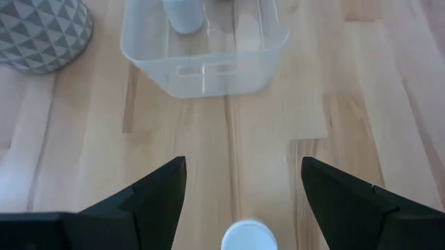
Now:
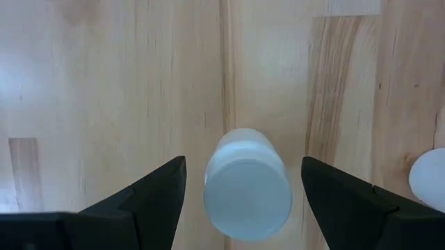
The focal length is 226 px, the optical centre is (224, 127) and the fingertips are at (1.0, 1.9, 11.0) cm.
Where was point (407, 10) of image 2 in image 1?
[344, 135]
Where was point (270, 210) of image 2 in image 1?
out of view
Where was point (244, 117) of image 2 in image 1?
[247, 208]
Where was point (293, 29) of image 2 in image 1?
[275, 147]
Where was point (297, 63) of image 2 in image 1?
[280, 169]
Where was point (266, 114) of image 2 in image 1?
[263, 205]
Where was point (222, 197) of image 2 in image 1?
out of view
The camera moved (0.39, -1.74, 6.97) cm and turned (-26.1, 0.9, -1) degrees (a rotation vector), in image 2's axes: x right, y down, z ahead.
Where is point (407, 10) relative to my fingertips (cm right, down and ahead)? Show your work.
Same point in image 1: (344, 135)
Lens distortion: small
Corrected for the turn = (344, 135) rotated by (26.1, -0.9, 1) degrees = (351, 29)
Parallax in x = 351 - 407 = -56 px
Pixels from centre = 351 - 224 = 127 px
Depth = (focal length × move right - pixels from centre × move ahead) / parallax = (226 × 0.39 - 127 × 6.97) / (-56) = (88.14 - 885.19) / (-56) = -797.05 / (-56) = 14.2 cm
Right of the camera ≈ 11.7 cm
Down from the camera ≈ -7.4 cm
Offset = (right, down, depth) - fingertips = (11.7, -7.4, 14.2) - (1.0, 1.9, 11.0) = (10.7, -9.3, 3.2) cm
Between the fingers? no
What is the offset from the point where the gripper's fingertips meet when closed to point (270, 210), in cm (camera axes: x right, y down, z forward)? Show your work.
Same point in image 1: out of view, so can't triangulate
Depth ≈ 9.0 cm
Right of the camera = (x - centre x) × depth / focal length = (270 - 224) × 9.0 / 226 = 1.8 cm
Down from the camera = (y - centre y) × depth / focal length = (210 - 127) × 9.0 / 226 = 3.3 cm
Offset = (right, down, depth) - fingertips = (1.8, 3.3, 9.0) - (1.0, 1.9, 11.0) = (0.8, 1.4, -2.0) cm
Between the fingers? yes
